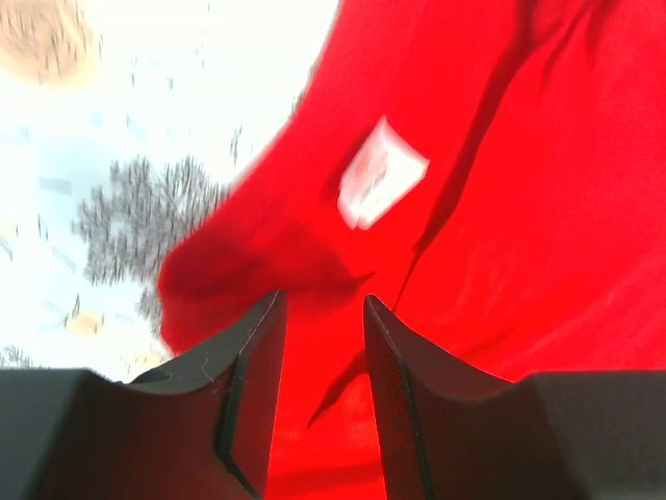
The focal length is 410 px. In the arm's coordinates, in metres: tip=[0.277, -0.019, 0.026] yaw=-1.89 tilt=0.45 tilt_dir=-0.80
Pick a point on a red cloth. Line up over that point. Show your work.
Red cloth: at (531, 101)
Spot straight below the gripper: (314, 285)
Error right in the picture ≈ 0.075 m
Error up in the picture ≈ 0.067 m
Picture right, in the arm's axes = (cos(yaw), sin(yaw)) = (cos(-1.89), sin(-1.89)) = (-0.314, -0.949)
Picture up, in the arm's axes = (-sin(yaw), cos(yaw)) = (0.949, -0.314)
Move = error right · picture right + error up · picture up = 0.075 · (-0.314, -0.949) + 0.067 · (0.949, -0.314) = (0.040, -0.092) m
New position = tip + move = (0.277, -0.019) + (0.040, -0.092) = (0.317, -0.111) m
Length of the move = √(0.040² + (-0.092)²) = 0.100 m
Already lined up (within 0.02 m)? 0.100 ≥ 0.02, so no
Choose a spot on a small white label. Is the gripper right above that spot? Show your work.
Small white label: at (387, 167)
Spot straight below the gripper: (314, 285)
Error right in the picture ≈ 0.023 m
Error up in the picture ≈ 0.049 m
Picture right, in the arm's axes = (cos(yaw), sin(yaw)) = (cos(-1.89), sin(-1.89)) = (-0.314, -0.949)
Picture up, in the arm's axes = (-sin(yaw), cos(yaw)) = (0.949, -0.314)
Move = error right · picture right + error up · picture up = 0.023 · (-0.314, -0.949) + 0.049 · (0.949, -0.314) = (0.039, -0.037) m
New position = tip + move = (0.277, -0.019) + (0.039, -0.037) = (0.316, -0.056) m
Length of the move = √(0.039² + (-0.037)²) = 0.054 m
Lined up (within 0.02 m)? 0.054 ≥ 0.02, so no
